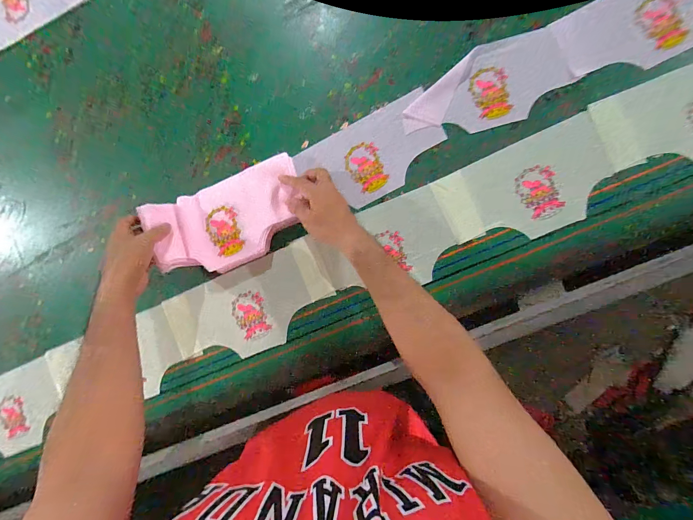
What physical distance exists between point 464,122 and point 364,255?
28.5cm

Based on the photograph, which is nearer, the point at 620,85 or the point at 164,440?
the point at 620,85

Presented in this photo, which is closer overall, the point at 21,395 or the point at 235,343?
the point at 235,343

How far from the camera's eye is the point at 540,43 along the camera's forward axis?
19.79 inches

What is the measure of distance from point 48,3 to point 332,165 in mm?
659

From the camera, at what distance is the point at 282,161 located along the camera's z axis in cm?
54.3

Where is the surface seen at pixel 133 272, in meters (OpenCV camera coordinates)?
(-0.309, 0.019, 0.469)

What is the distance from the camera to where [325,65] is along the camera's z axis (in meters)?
0.561

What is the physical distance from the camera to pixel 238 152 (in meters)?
0.588

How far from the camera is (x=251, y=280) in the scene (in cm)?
57.3

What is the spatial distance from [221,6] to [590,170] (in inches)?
27.13

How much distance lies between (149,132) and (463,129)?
0.565m

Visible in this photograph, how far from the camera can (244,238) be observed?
55.3 centimetres

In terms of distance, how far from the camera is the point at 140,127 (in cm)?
60.7

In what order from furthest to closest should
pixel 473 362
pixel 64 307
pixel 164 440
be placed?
pixel 64 307, pixel 164 440, pixel 473 362

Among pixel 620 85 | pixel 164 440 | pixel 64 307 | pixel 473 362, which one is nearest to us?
pixel 473 362

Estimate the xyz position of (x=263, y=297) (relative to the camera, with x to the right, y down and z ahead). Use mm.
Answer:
(-147, 66, 570)

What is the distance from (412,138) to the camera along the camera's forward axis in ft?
1.757

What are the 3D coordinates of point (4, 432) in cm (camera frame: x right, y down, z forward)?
(-67.5, 34.0, 63.6)

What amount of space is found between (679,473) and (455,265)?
57.1cm

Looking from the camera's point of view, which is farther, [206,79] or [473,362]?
[206,79]

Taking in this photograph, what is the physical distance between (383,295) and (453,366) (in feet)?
0.402

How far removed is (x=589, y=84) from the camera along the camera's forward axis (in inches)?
19.64
